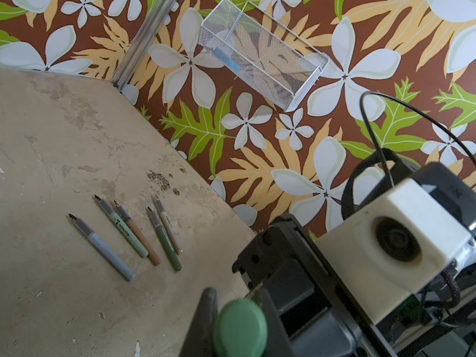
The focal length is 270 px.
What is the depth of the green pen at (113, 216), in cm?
41.4
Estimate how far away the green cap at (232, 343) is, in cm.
6.2
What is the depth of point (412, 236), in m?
0.105
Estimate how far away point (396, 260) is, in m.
0.116
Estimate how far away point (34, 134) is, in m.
0.450
